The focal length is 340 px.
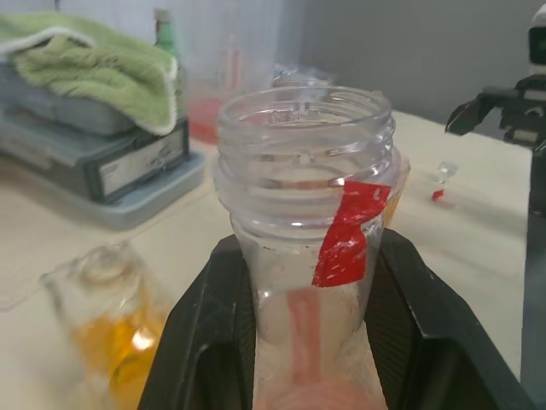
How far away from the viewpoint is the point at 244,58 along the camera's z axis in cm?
52.6

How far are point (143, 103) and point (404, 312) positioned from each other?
0.36 meters

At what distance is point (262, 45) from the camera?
0.54 metres

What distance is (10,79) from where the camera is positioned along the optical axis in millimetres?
364

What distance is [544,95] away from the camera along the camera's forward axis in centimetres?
30.5

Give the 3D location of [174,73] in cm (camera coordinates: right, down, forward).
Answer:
(-13.2, -17.1, 44.4)

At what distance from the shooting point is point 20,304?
28.9 cm

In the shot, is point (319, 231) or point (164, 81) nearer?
point (319, 231)

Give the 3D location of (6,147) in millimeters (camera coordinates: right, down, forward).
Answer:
(-310, -64, 383)

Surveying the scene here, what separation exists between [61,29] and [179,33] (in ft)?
0.62

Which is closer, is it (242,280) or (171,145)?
(242,280)

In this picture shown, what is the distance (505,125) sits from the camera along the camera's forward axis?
33.8cm

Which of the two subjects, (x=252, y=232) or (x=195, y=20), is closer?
(x=252, y=232)

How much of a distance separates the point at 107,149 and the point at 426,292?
0.36 metres

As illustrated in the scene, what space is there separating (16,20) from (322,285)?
16.56 inches

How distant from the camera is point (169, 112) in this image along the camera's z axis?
0.39m

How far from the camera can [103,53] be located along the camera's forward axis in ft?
1.13

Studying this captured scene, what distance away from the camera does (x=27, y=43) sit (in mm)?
315

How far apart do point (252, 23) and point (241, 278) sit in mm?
522

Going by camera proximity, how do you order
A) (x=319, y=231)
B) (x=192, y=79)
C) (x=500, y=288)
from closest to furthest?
(x=319, y=231) < (x=500, y=288) < (x=192, y=79)

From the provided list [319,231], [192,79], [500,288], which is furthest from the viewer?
[192,79]

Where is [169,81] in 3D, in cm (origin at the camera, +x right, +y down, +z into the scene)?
(-12.2, -14.2, 39.1)

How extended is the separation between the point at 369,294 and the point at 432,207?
1.519ft
